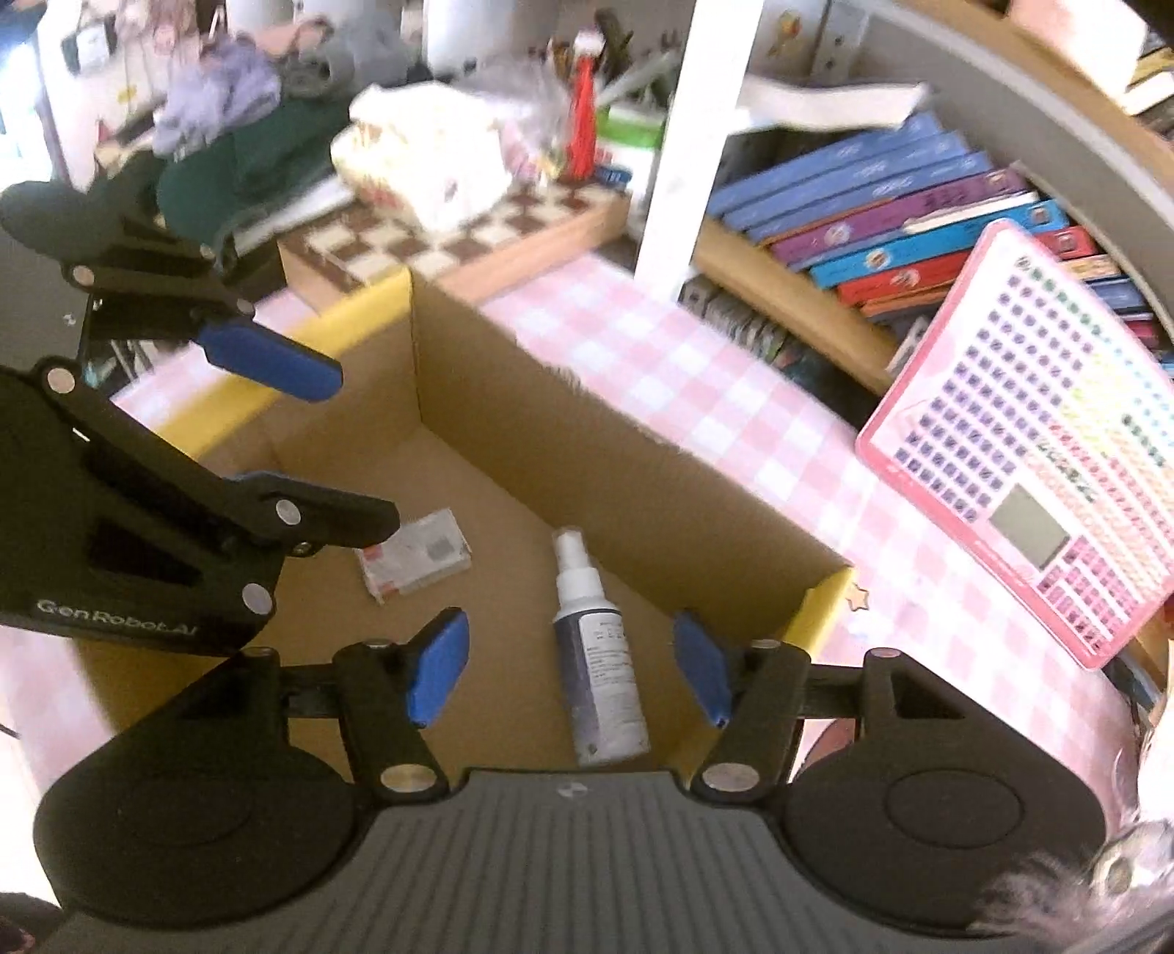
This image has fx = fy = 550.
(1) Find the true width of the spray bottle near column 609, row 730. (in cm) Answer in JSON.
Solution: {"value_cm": 3.1}
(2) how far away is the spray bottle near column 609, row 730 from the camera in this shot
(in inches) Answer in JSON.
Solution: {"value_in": 8.5}
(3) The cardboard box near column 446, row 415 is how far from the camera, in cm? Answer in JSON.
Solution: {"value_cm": 30.2}
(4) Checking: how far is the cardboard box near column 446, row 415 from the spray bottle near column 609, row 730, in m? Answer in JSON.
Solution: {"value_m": 0.188}
